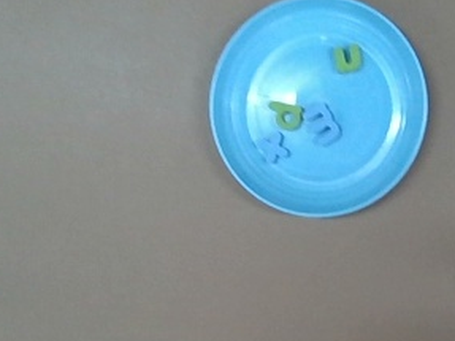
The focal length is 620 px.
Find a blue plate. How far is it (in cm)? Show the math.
Location: (319, 91)
Edge pixels: (241, 28), (396, 182)
Apparent span = sqrt((396 - 241)^2 + (182 - 28)^2) = 218 px
Real span ≈ 19.9 cm
Distance = focal length * real span / apparent span = 620 * 19.9 / 218 = 56.6 cm
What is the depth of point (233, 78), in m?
0.570
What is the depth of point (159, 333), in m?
0.630
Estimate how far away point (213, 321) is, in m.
0.626
